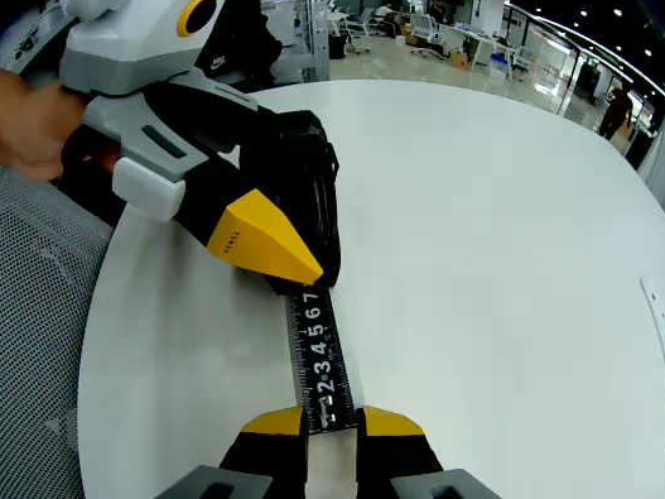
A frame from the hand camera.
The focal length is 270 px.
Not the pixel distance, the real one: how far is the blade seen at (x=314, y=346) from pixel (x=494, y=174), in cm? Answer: Just about 25 cm.
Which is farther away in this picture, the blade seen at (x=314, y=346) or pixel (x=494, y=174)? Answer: Looks like pixel (x=494, y=174).
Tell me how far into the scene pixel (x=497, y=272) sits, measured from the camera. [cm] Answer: It's 16 cm away.
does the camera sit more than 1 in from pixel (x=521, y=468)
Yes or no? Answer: Yes.
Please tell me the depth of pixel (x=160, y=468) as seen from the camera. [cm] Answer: Estimated at 9 cm.
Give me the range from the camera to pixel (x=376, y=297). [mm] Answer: 156 mm.
